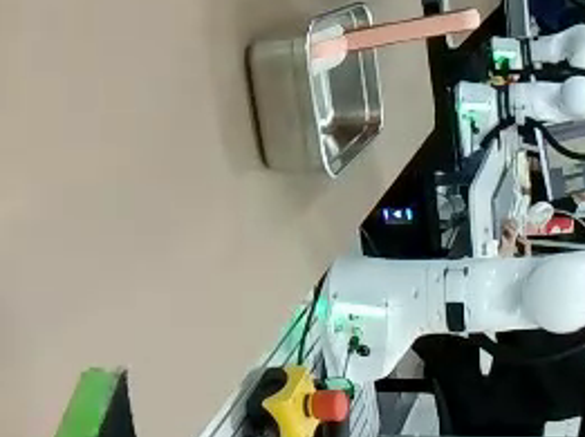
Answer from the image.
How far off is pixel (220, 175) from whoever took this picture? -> About 22.7 in
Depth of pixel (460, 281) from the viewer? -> About 44.4 in
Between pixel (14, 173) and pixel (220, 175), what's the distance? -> About 8.6 in
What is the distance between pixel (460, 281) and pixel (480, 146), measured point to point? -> About 48.1 in
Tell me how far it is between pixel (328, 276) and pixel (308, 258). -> About 17.4 in
